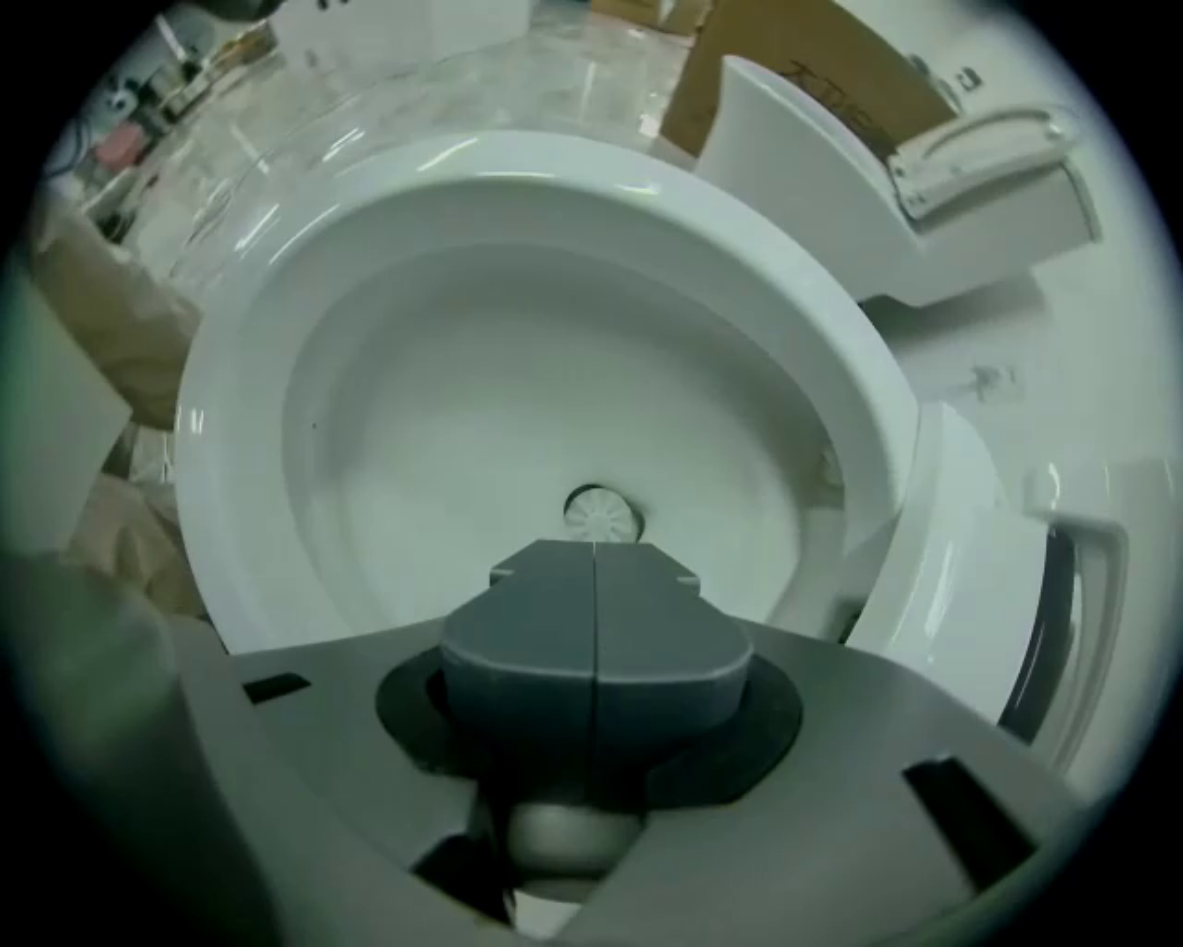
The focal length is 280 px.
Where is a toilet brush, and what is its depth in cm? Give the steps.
Pixel: (596, 515)
Edges: (564, 510), (642, 515)
Span in the image = sqrt((642 - 564)**2 + (515 - 510)**2) = 78 px
Actual span ~ 9.2 cm
Distance = focal length * actual span / span in the image = 280 * 9.2 / 78 = 33.0 cm
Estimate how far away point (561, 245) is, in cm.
11.8
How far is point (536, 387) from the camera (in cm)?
21.8
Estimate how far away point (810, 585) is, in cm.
19.1
